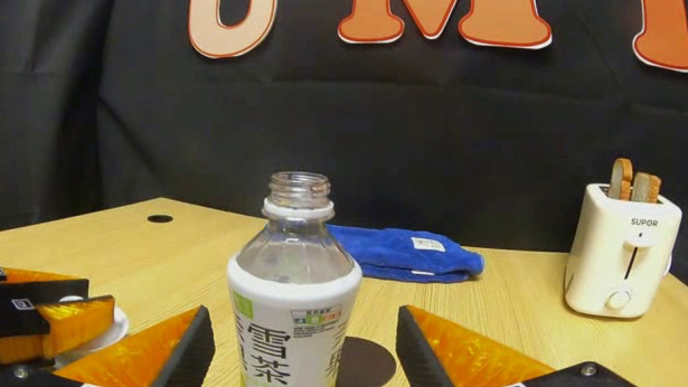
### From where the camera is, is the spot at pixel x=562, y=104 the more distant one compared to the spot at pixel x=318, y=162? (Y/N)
N

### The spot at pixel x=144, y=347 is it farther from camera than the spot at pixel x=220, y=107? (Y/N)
N

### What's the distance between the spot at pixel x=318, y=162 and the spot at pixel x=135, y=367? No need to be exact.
0.58 metres

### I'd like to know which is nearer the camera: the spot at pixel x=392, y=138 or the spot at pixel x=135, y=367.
The spot at pixel x=135, y=367

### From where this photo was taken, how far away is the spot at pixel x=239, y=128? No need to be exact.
0.70 metres

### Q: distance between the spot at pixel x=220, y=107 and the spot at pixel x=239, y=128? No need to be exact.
0.07 metres

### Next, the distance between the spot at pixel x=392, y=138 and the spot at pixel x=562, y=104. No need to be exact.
0.29 metres

